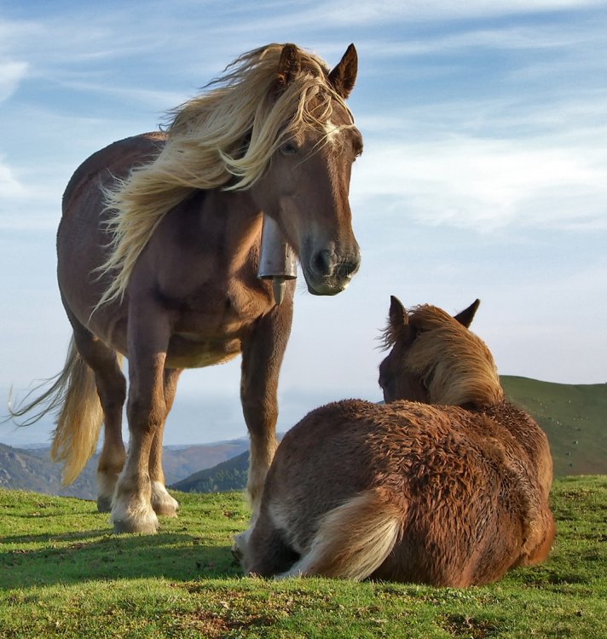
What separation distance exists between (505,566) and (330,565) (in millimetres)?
1418

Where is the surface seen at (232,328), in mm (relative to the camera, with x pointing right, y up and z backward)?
(-673, -85, -8555)

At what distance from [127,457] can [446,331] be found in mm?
3246

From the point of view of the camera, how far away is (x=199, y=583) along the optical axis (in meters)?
5.59

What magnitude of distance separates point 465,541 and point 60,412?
8.20 m

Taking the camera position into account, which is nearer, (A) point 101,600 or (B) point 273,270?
(A) point 101,600

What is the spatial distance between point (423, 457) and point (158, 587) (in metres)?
1.81

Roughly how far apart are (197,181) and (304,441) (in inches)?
126

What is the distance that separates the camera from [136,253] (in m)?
8.57

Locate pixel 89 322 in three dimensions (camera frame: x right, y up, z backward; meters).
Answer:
(-2.40, -0.03, -10.18)

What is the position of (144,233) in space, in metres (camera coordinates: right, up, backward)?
(-1.51, 0.81, -8.59)

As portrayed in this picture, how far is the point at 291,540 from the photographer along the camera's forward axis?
577 centimetres

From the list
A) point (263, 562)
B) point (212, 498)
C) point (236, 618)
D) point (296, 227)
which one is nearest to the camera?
point (236, 618)

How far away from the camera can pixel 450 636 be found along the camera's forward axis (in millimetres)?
4621

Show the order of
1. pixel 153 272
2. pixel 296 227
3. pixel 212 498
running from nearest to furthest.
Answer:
pixel 296 227 → pixel 153 272 → pixel 212 498

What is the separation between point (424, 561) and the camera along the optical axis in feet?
17.8

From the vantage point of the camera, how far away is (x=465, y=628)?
15.5ft

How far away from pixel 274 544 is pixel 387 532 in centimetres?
103

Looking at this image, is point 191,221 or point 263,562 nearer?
point 263,562

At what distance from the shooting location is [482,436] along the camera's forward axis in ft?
20.3

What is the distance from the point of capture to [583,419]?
24125 millimetres

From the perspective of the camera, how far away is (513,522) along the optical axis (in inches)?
235
